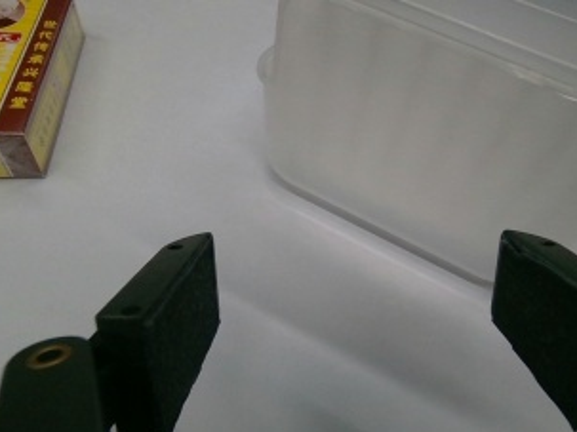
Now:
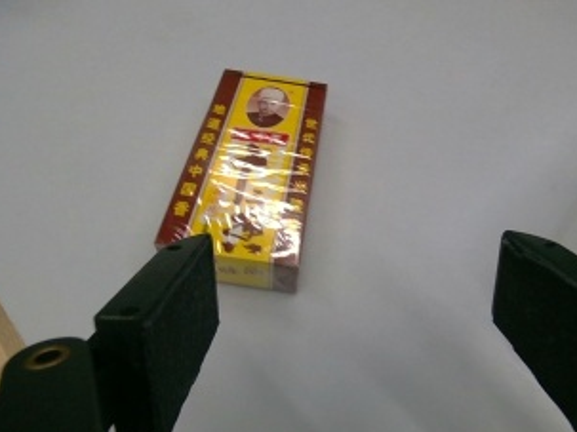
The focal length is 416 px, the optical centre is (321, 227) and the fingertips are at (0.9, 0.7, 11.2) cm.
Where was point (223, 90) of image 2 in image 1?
out of view
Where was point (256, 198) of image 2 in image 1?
out of view
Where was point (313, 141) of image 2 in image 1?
[50, 38]
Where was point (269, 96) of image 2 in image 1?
[0, 3]
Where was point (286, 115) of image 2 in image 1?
[20, 18]
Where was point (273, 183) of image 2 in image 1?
out of view
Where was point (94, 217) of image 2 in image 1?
out of view
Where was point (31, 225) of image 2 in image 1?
out of view
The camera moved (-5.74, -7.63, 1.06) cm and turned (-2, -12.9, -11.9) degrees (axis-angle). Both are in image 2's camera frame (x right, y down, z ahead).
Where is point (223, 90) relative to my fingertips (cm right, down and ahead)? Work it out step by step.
Same point in image 1: out of view, so can't triangulate
Estimated depth ≈ 22.0 cm
Right of the camera = (x − centre x) × depth / focal length = (223 − 321) × 22.0 / 416 = -5.2 cm
Down from the camera = (y − centre y) × depth / focal length = (90 − 227) × 22.0 / 416 = -7.2 cm
From the fingertips = (right, down, depth) − fingertips = (-5.2, -7.2, 22.0) − (0.9, 0.7, 11.2) = (-6.1, -7.9, 10.8) cm
Between the fingers? no
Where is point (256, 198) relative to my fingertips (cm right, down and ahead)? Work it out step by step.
Same point in image 1: out of view, so can't triangulate
Estimated depth ≈ 18.1 cm
Right of the camera = (x − centre x) × depth / focal length = (256 − 321) × 18.1 / 416 = -2.8 cm
Down from the camera = (y − centre y) × depth / focal length = (198 − 227) × 18.1 / 416 = -1.3 cm
From the fingertips = (right, down, depth) − fingertips = (-2.8, -1.3, 18.1) − (0.9, 0.7, 11.2) = (-3.7, -2.0, 6.9) cm
Between the fingers? no
